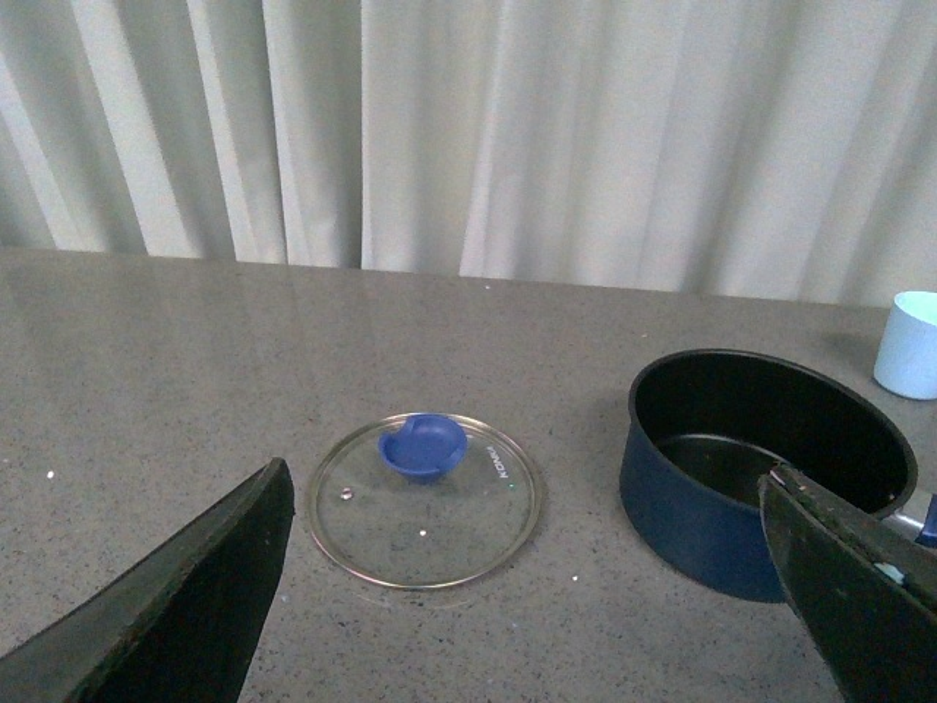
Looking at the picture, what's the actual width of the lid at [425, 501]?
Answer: 116 mm.
